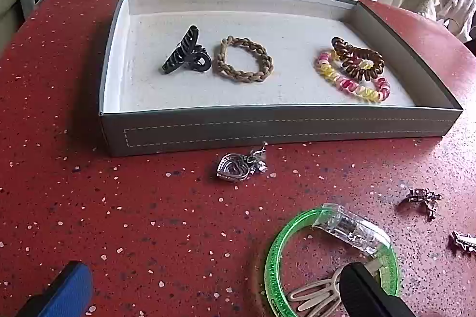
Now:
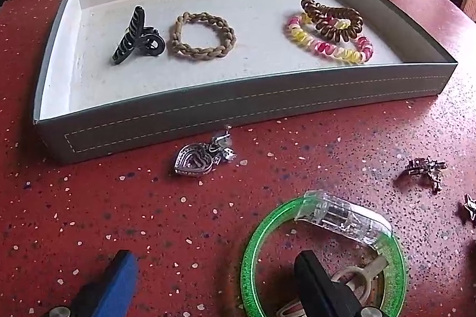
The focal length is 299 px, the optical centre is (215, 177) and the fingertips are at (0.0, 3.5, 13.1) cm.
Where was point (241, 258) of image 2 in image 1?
[266, 253]
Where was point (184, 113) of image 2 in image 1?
[229, 127]
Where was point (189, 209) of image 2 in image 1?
[225, 208]
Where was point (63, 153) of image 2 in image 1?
[116, 146]
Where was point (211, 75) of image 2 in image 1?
[250, 96]
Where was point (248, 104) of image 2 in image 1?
[281, 126]
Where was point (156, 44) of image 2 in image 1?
[204, 61]
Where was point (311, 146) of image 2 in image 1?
[330, 168]
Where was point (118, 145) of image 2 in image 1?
[167, 146]
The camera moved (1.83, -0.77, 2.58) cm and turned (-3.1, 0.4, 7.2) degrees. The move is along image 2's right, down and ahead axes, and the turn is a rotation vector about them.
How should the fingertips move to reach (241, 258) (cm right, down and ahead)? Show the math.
In image 1: (266, 253)
Lens distortion: small
With the camera's turn undone = (266, 253) rotated by (3.1, -0.4, -7.2) degrees = (271, 229)
Parallax in x = 271 − 241 = 30 px
Pixels from centre = 271 − 215 = 56 px
Depth = (focal length × move right − pixels from centre × move ahead) ÷ parallax = (299 × 1.83 − 56 × 2.58) ÷ 30 = (547.17 − 144.48) ÷ 30 = 402.69 ÷ 30 = 13.4 cm
Right of the camera = (x − centre x) × depth ÷ focal length = (241 − 215) × 13.4 ÷ 299 = 1.2 cm
Down from the camera = (y − centre y) × depth ÷ focal length = (258 − 177) × 13.4 ÷ 299 = 3.6 cm
From the fingertips = (right, down, depth) − fingertips = (1.2, 3.6, 13.4) − (0.0, 3.5, 13.1) = (1.2, 0.1, 0.3) cm
Between the fingers? yes
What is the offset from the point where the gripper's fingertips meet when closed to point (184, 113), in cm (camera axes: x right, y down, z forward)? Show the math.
In image 1: (229, 127)
Lens distortion: small
With the camera's turn undone = (229, 127) rotated by (3.1, -0.4, -7.2) degrees = (220, 109)
Parallax in x = 220 − 184 = 36 px
Pixels from centre = 220 − 215 = 5 px
Depth = (focal length × move right − pixels from centre × move ahead) ÷ parallax = (299 × 1.83 − 5 × 2.58) ÷ 36 = (547.17 − 12.9) ÷ 36 = 534.27 ÷ 36 = 14.8 cm
Right of the camera = (x − centre x) × depth ÷ focal length = (184 − 215) × 14.8 ÷ 299 = -1.5 cm
Down from the camera = (y − centre y) × depth ÷ focal length = (113 − 177) × 14.8 ÷ 299 = -3.2 cm
From the fingertips = (right, down, depth) − fingertips = (-1.5, -3.2, 14.8) − (0.0, 3.5, 13.1) = (-1.5, -6.7, 1.7) cm
Between the fingers? no
